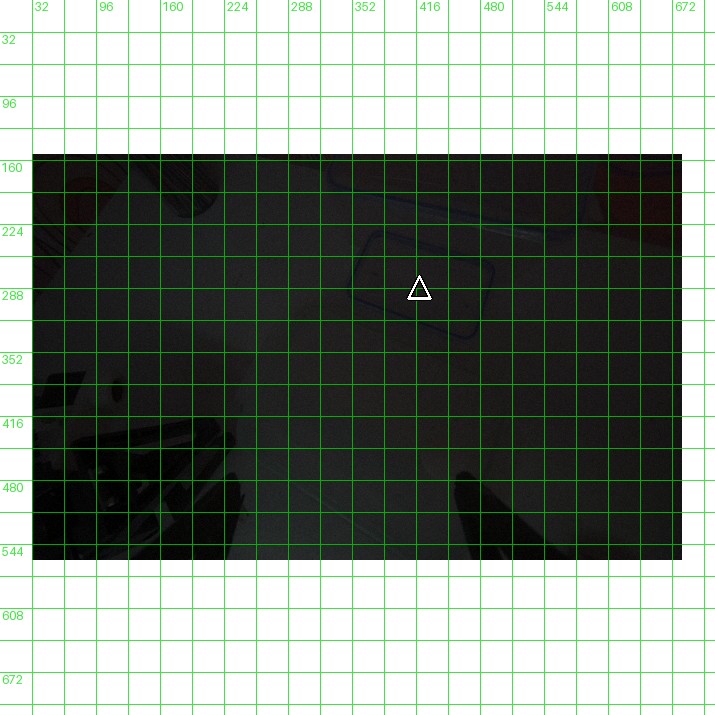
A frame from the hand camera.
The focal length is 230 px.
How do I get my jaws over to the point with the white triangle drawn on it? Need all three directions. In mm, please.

right 87, then up 34, then forward 227

